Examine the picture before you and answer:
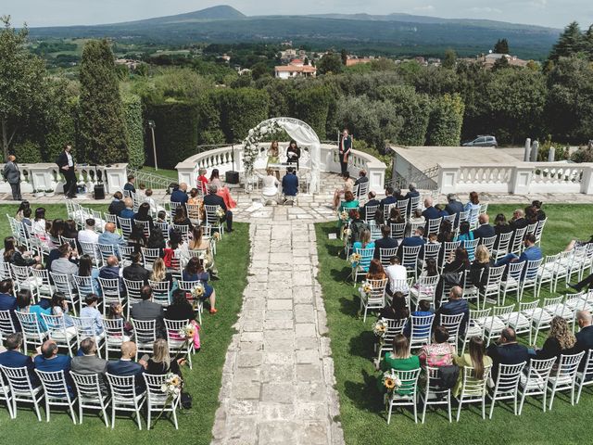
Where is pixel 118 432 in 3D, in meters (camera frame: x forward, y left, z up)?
(7.32, 2.46, -2.89)

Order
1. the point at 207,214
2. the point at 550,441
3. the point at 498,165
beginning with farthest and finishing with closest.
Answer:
the point at 498,165 > the point at 207,214 > the point at 550,441

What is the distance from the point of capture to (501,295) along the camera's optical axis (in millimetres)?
11336

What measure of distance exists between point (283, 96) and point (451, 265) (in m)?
30.2

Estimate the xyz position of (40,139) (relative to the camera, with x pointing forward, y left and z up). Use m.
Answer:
(23.78, 11.46, 3.71)

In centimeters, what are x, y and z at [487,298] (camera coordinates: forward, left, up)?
(1112, -400, -158)

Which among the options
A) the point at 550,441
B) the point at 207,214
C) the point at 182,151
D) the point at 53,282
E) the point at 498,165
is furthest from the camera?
the point at 182,151

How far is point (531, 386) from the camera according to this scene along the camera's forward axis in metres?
7.85

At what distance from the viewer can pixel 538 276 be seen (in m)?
11.5

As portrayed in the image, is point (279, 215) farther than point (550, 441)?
Yes

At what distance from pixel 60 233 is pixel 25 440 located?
5450 millimetres

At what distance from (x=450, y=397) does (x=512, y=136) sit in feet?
166

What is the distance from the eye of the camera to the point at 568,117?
49.7 meters

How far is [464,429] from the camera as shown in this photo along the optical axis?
295 inches

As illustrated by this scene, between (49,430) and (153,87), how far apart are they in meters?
38.8

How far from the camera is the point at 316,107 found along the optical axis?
3247 centimetres

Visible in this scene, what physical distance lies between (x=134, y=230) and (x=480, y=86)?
48.8 m

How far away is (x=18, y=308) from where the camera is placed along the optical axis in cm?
867

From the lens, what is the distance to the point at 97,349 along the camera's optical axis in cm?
815

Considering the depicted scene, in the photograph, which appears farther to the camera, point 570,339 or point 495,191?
point 495,191

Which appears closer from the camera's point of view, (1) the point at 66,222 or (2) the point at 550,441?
(2) the point at 550,441

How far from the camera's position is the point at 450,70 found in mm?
54562

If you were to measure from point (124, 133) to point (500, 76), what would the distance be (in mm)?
41836
